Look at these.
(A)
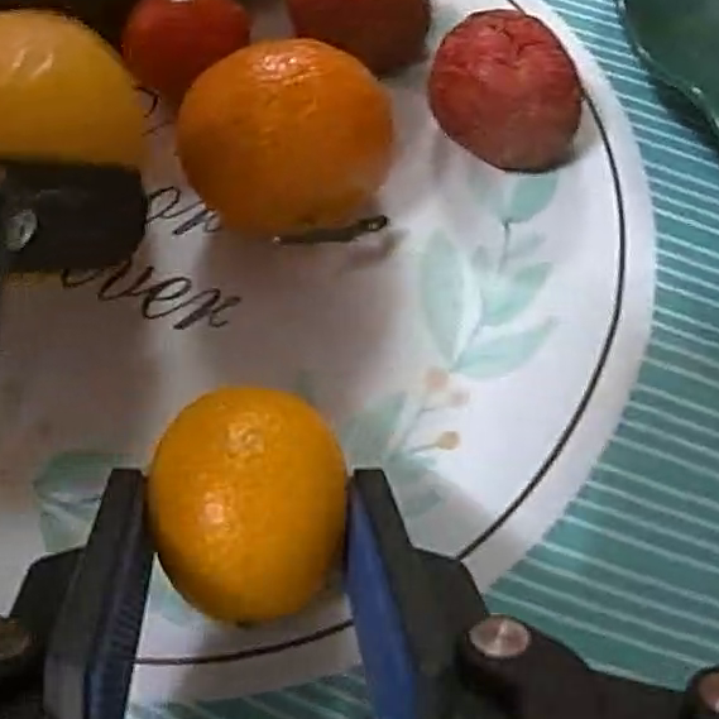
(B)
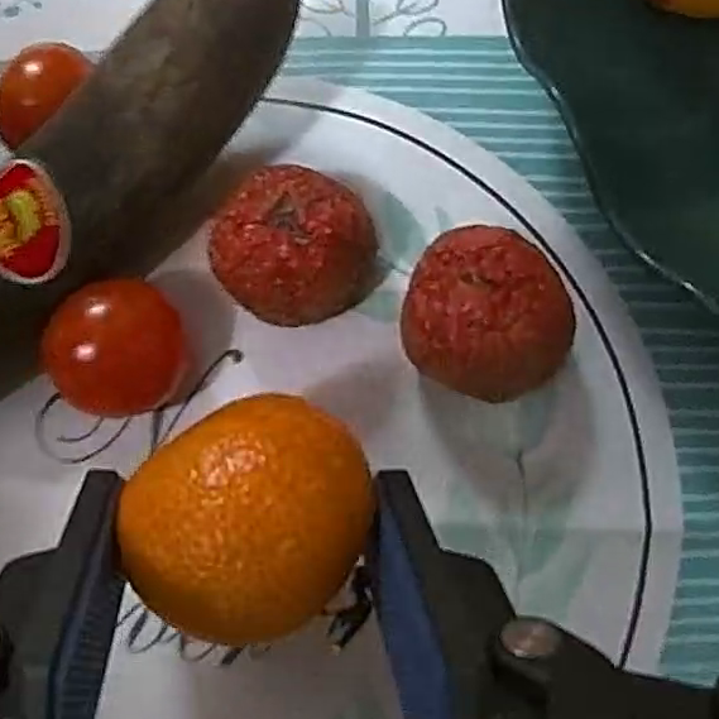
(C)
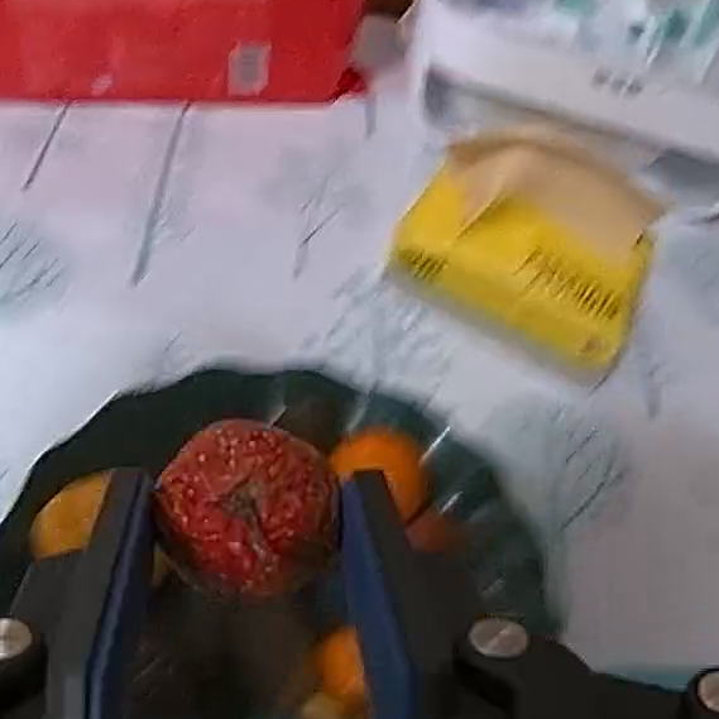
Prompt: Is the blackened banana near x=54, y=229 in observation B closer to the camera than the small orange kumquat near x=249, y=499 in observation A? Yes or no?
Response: no

